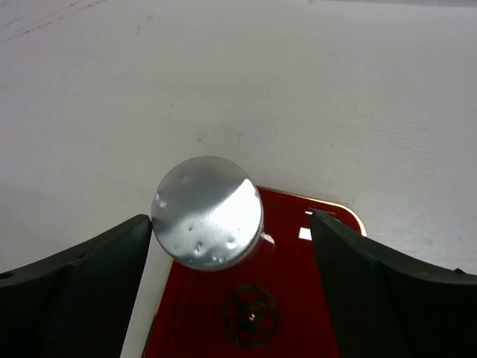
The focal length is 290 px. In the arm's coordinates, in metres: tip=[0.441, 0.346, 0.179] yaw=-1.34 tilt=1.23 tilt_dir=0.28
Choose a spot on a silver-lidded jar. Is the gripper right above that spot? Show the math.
Silver-lidded jar: at (207, 208)
Where the gripper would land: (230, 219)
Gap right in the image ≈ -0.011 m
Gap up in the image ≈ 0.006 m
Image right, in the arm's axes = (cos(yaw), sin(yaw)) = (cos(-1.34), sin(-1.34)) = (0.229, -0.973)
Image up, in the arm's axes = (-sin(yaw), cos(yaw)) = (0.973, 0.229)
Move = gap right × image right + gap up × image up = -0.011 × (0.229, -0.973) + 0.006 × (0.973, 0.229) = (0.003, 0.012) m
Target = tip + move = (0.441, 0.346) + (0.003, 0.012) = (0.444, 0.358) m
Length of the move = √(0.003² + 0.012²) = 0.012 m
Lined up (within 0.02 m)? 0.012 < 0.02, so yes
